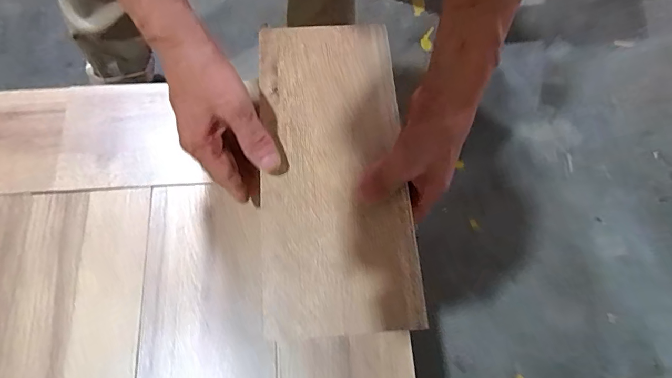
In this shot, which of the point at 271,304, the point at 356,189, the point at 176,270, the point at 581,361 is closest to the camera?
the point at 271,304

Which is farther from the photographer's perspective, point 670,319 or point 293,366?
point 670,319

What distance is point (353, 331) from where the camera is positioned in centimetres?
32.2

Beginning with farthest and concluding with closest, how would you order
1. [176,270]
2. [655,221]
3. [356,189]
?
[655,221], [176,270], [356,189]

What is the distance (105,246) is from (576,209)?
0.884 m

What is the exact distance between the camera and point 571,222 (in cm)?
86.3

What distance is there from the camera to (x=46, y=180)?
1.468 ft

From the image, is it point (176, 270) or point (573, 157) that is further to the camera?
point (573, 157)

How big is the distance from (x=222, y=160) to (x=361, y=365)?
0.234 meters

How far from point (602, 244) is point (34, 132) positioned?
991 mm

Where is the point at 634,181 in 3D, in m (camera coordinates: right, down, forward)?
(0.677, -0.017, 0.920)

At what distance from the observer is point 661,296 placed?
2.627 feet

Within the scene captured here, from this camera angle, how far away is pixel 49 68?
100.5cm

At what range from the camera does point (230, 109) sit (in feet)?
1.061

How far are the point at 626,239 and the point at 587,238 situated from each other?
81 mm

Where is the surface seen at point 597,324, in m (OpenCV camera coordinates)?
(0.508, 0.264, 0.791)

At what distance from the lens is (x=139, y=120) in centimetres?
47.2

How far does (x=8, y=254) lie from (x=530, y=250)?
33.43 inches

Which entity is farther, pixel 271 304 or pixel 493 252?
pixel 493 252

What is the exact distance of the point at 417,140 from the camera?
32.8 cm

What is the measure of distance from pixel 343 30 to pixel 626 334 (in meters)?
0.795

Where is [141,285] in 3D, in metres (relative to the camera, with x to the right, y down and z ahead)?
(-0.197, 0.098, 0.411)

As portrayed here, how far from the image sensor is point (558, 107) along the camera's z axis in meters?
0.988
